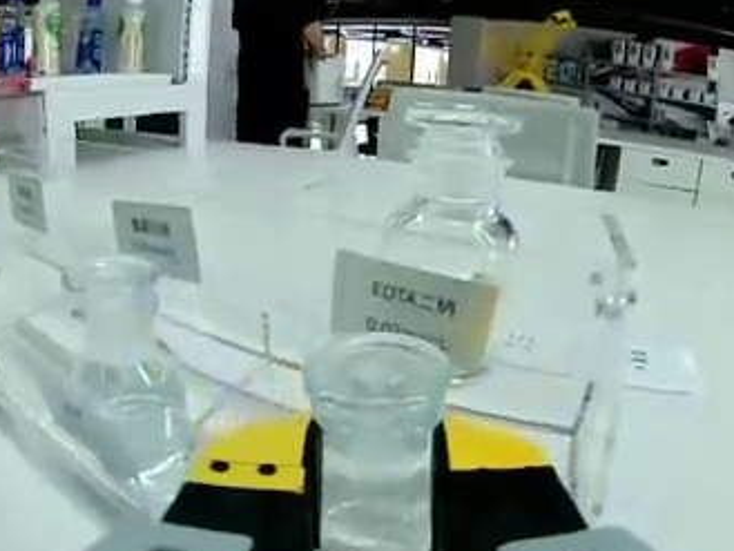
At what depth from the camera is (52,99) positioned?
2.055 ft

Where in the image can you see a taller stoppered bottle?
(454,213)

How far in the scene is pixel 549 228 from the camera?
0.554 meters

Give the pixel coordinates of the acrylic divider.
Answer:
(605, 371)

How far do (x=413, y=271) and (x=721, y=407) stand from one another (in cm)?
23.7

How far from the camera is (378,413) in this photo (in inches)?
3.90

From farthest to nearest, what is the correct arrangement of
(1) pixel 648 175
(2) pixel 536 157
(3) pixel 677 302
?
(1) pixel 648 175 > (2) pixel 536 157 > (3) pixel 677 302

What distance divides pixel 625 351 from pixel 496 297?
0.725 feet

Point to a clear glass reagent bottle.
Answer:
[375, 482]

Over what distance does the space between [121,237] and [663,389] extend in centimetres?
30.7

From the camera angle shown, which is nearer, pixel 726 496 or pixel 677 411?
pixel 726 496

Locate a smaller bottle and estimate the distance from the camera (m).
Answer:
(123, 393), 0.153 m

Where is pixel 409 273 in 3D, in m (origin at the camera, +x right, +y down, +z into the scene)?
(0.012, -0.001, 0.135)

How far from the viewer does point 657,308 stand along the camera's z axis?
0.348 metres

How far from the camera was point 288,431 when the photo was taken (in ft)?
0.330

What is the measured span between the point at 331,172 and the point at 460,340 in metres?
0.699

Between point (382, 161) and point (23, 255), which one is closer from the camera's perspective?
point (23, 255)

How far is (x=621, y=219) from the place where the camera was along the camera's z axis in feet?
2.001

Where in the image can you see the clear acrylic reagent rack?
[206,349]

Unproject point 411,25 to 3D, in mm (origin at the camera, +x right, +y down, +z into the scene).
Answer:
(537, -3005, 5108)

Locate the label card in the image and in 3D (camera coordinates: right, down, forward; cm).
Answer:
(413,308), at (1.3, 1.0, 13.6)

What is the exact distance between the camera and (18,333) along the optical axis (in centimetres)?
18.2

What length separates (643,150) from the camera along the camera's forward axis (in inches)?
71.19
